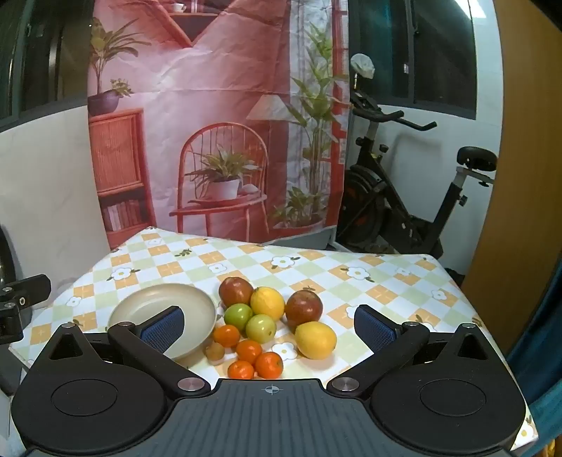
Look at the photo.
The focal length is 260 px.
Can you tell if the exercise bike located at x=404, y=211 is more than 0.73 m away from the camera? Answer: Yes.
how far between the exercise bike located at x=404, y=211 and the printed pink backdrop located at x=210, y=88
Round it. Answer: 1.03 m.
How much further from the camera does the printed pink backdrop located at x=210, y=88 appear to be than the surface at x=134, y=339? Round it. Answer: 0.80 m.
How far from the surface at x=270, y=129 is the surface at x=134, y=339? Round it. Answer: 1.16 m.
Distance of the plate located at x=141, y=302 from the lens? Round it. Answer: 0.45 m.
